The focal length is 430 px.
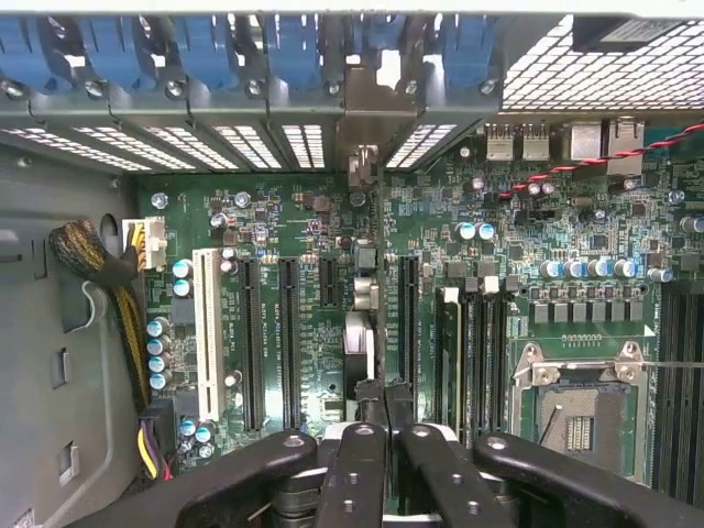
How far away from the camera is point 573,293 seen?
0.754 feet

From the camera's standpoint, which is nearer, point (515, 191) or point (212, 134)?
point (212, 134)

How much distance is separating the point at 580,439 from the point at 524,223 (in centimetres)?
12.3

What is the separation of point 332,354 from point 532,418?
115 mm

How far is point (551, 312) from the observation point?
0.746 ft

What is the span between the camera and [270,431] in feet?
0.748

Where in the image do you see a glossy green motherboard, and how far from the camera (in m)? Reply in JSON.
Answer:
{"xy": [320, 220], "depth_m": 0.223}

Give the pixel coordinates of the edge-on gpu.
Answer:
[365, 281]

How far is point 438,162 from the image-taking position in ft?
0.728

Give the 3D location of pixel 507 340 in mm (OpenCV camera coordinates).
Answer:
(84, 38, 231)

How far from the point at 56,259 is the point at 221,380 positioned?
9.5 cm

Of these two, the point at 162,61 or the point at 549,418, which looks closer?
the point at 162,61

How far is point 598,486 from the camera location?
0.086 meters

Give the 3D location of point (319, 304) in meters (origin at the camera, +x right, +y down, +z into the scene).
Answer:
(-0.016, 0.018, 0.226)

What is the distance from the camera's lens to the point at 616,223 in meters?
0.229

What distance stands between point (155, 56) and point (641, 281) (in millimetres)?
248

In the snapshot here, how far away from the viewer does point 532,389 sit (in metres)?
0.233

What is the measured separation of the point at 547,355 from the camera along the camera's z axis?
0.764ft

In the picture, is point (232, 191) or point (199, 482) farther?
point (232, 191)
